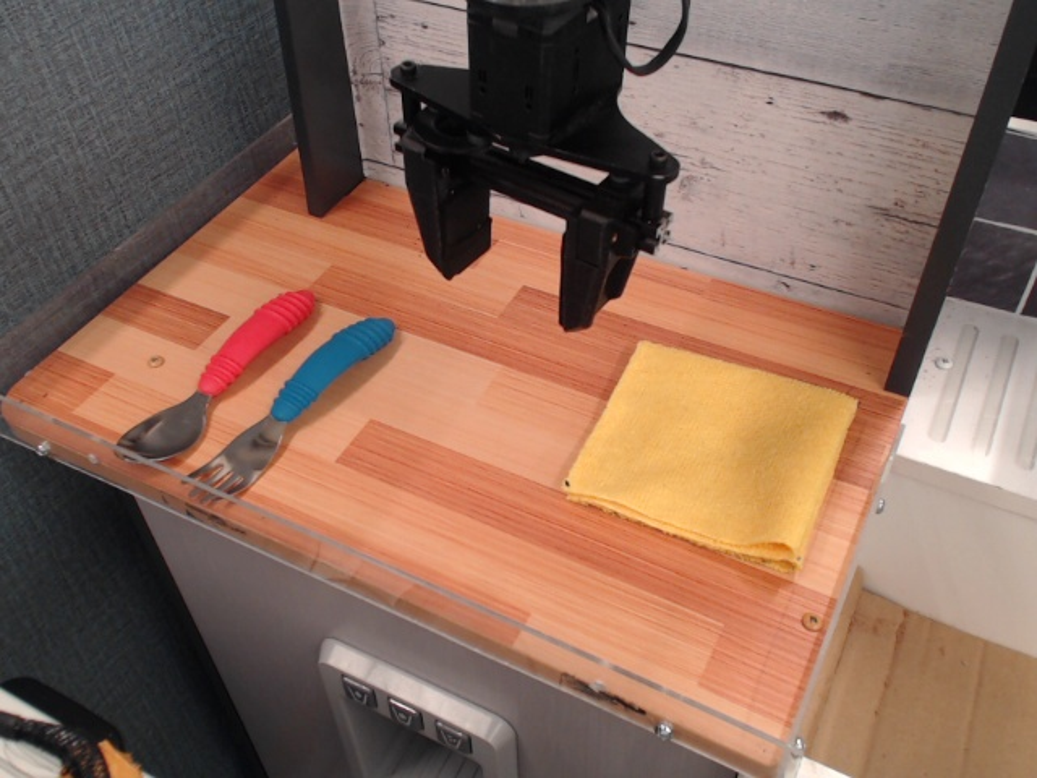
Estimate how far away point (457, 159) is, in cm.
32.1
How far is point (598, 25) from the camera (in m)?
0.284
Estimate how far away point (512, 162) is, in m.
0.314
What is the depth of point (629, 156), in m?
0.284
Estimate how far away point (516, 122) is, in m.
0.289
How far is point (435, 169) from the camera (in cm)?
31.6
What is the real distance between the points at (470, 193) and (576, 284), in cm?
5.7
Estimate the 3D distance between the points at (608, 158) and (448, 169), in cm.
6.0
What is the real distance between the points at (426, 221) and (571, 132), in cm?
6.6
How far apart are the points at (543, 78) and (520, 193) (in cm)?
4.7
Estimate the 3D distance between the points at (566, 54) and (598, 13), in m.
0.018
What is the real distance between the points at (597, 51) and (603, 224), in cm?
5.1
